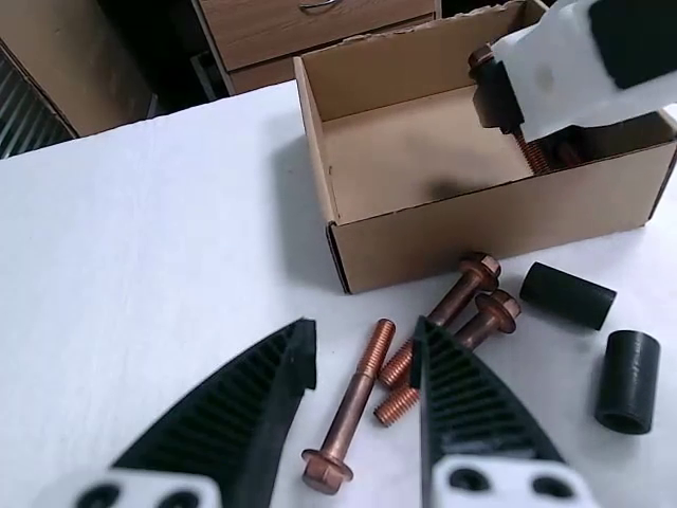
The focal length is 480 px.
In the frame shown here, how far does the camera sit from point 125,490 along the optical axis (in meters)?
0.071

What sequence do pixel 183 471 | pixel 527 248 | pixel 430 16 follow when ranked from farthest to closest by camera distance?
1. pixel 430 16
2. pixel 527 248
3. pixel 183 471

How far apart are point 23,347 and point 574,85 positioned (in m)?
0.289

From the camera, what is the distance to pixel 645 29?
12.7cm

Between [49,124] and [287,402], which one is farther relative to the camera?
[49,124]

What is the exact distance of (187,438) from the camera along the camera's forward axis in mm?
88

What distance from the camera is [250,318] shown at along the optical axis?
24.4 centimetres

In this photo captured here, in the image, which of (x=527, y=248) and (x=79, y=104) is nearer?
(x=527, y=248)

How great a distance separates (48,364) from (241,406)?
0.203 metres

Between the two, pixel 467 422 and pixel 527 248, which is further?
pixel 527 248

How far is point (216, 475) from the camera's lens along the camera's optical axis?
79mm

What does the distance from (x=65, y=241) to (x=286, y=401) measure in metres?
0.266

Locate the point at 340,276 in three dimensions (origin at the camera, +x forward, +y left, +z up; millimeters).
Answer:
(229, 0, -11)

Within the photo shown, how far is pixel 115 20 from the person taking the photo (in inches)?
57.33

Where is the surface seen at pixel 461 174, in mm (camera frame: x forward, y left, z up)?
(279, -71, 47)

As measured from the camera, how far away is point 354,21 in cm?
111.4

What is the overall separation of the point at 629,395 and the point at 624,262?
0.077 metres

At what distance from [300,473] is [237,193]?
18.4 cm

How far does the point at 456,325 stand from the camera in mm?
215

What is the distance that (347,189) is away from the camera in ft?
0.949

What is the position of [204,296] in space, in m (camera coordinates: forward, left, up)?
(0.259, 0.073, -0.023)

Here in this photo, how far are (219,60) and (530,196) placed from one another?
3.530 feet

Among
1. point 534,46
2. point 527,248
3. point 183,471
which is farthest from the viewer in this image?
point 527,248
